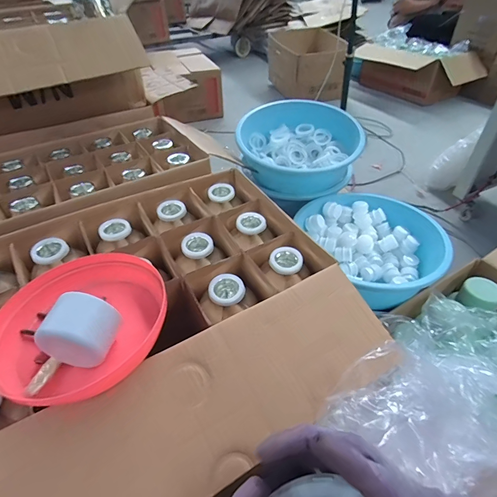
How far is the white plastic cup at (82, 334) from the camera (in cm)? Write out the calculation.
Endpoints: (97, 297), (58, 362)
True span ~ 9.4 cm
Apparent span = sqrt((97 - 58)**2 + (362 - 297)**2) = 76 px
Focal length ~ 330 px
Distance from the camera = focal length * true span / apparent span = 330 * 9.4 / 76 = 40.8 cm
